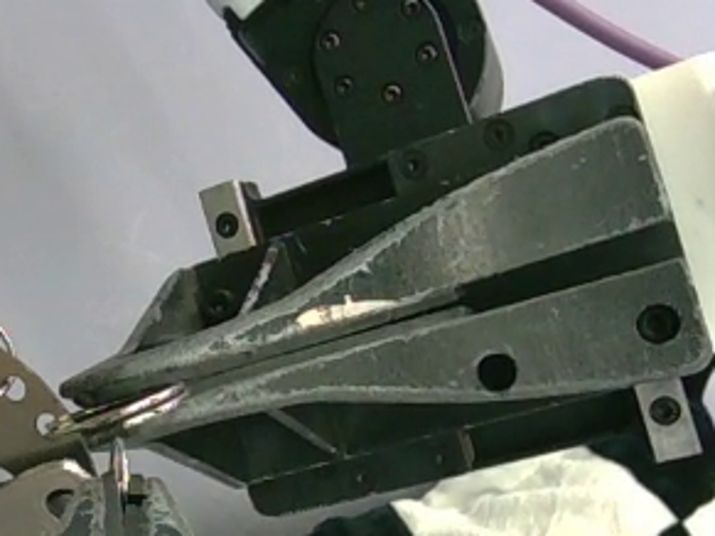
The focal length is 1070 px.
Depth reading at pixel (65,60)?
Options: 24.3 centimeters | 68.7 centimeters | 34.4 centimeters | 48.6 centimeters
68.7 centimeters
Pixel (52,33) and pixel (517,173): which is further from the camera?
Options: pixel (517,173) | pixel (52,33)
pixel (52,33)
Tell me the distance between pixel (286,360) and pixel (517,173).
Options: 6.0 centimeters | 1.4 centimeters | 2.9 centimeters | 0.7 centimeters
6.0 centimeters
